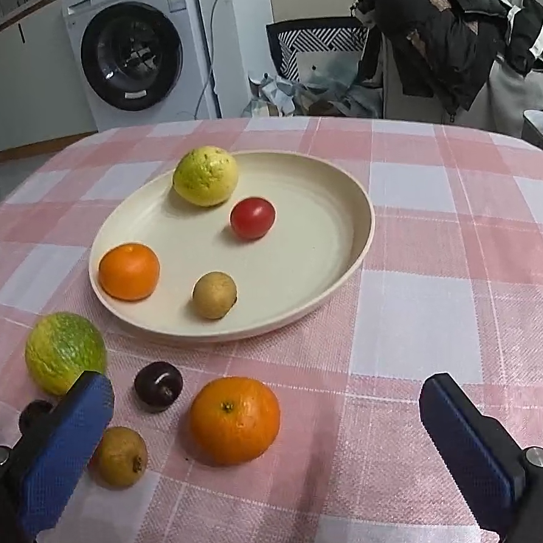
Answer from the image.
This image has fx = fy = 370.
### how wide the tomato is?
32 mm

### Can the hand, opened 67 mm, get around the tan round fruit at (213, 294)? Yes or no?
yes

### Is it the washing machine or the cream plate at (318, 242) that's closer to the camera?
the cream plate

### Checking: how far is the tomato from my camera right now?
251 mm

